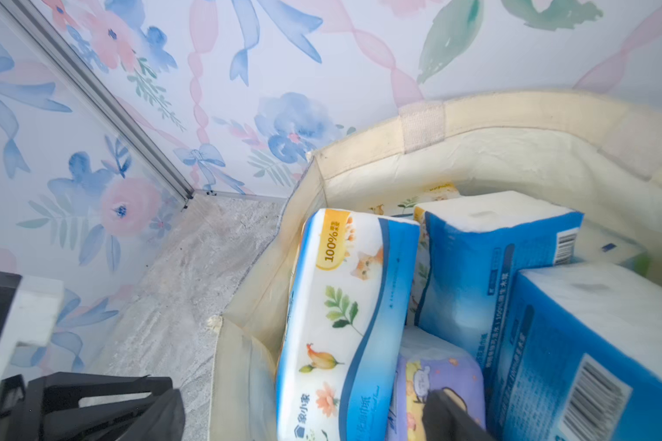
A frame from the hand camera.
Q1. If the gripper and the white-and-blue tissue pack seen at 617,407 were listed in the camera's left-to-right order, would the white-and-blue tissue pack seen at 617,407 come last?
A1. yes

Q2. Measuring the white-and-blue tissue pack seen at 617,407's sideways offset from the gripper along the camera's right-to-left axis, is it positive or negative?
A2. negative

